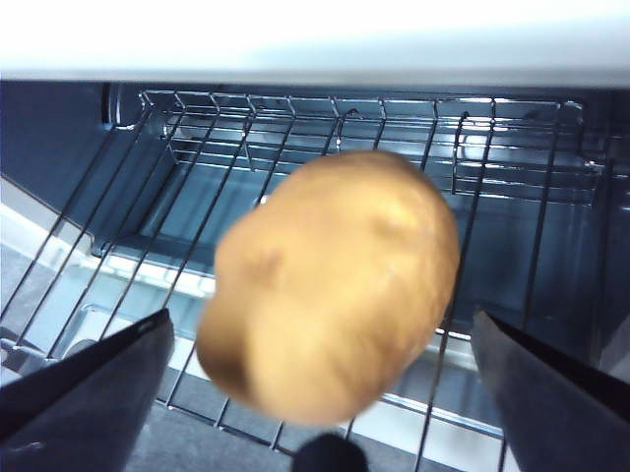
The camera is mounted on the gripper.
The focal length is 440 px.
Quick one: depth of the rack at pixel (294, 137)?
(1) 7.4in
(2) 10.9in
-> (2) 10.9in
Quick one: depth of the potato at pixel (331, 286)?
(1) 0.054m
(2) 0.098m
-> (2) 0.098m
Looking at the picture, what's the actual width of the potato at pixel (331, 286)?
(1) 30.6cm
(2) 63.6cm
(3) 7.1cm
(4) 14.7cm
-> (3) 7.1cm
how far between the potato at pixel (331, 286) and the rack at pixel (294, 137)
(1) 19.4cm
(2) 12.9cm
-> (1) 19.4cm
